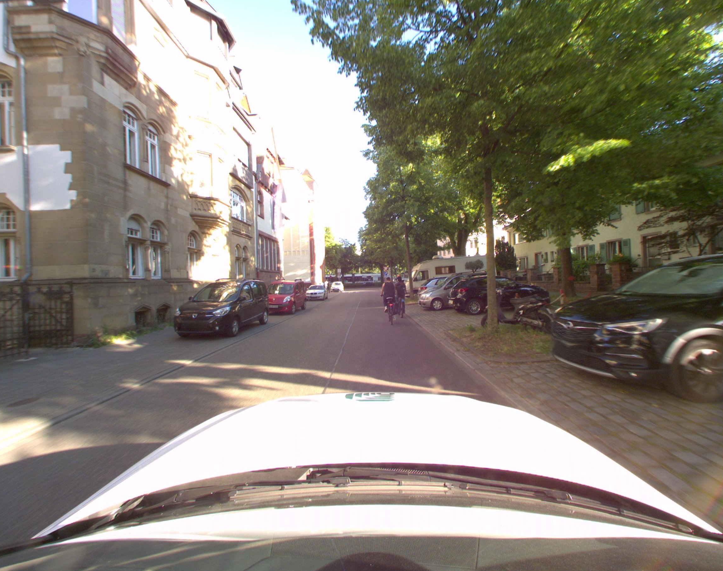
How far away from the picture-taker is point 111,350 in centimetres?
798

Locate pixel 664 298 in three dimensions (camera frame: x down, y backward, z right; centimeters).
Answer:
(15, -377, 378)

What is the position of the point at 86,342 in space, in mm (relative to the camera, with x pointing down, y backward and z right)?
(1484, -8267, -7315)

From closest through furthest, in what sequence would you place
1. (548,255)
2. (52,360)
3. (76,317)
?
(52,360)
(76,317)
(548,255)

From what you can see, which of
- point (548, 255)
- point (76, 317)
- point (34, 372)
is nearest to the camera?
point (34, 372)

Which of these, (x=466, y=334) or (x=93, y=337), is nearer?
(x=466, y=334)

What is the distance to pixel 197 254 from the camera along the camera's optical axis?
13.9 m

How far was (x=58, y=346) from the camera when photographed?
327 inches

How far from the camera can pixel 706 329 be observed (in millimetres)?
3331

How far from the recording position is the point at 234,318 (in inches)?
376

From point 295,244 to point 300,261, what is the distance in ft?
8.31

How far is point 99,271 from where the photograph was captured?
867 cm

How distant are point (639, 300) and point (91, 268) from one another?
1192cm

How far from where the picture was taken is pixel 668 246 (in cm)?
1369

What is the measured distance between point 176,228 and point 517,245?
32093mm

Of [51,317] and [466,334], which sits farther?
[51,317]

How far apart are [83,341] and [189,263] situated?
18.9ft

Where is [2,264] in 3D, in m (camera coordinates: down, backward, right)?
(-0.59, -8.78, -10.16)

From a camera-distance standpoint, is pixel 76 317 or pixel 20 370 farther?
pixel 76 317

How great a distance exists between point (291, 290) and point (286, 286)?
208 cm

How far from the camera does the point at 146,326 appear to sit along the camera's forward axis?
34.0 ft

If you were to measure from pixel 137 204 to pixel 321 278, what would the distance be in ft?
129

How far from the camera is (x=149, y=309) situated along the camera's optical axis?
412 inches
